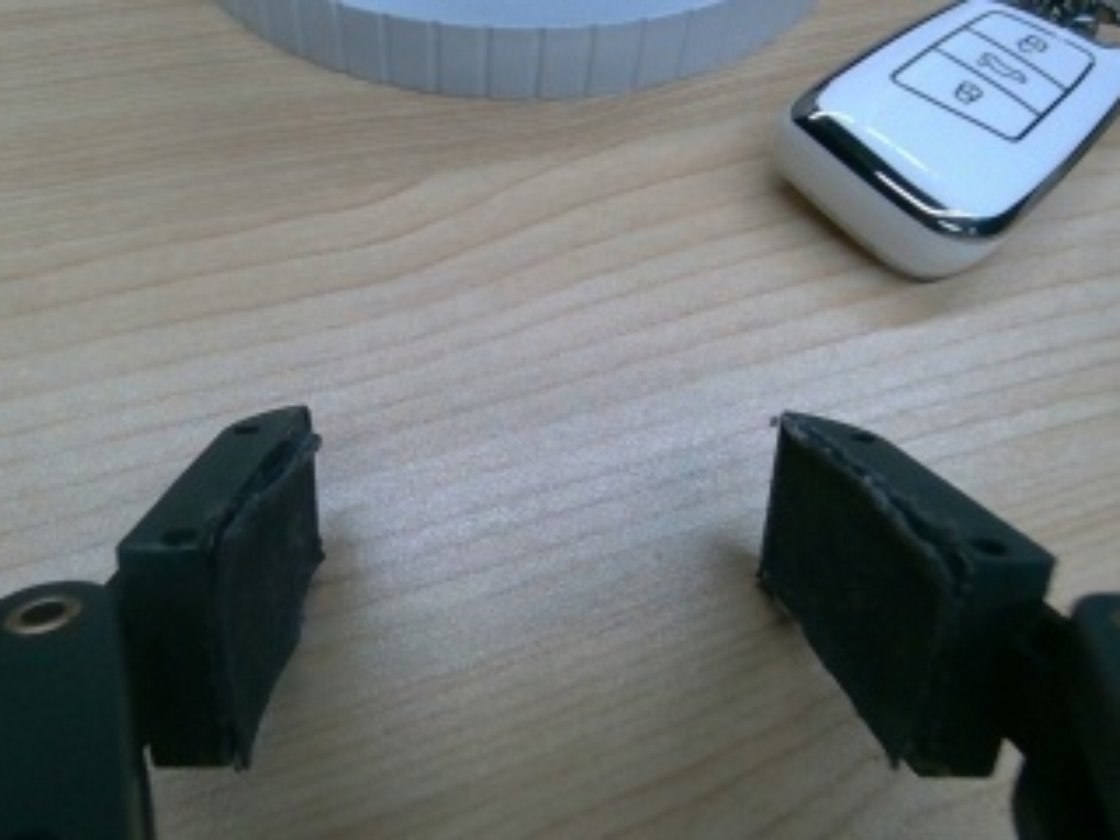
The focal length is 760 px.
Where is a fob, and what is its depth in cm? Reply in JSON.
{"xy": [964, 120], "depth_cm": 12.6}
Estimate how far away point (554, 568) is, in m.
0.11
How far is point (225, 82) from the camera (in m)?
0.16
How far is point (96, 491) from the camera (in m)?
0.11
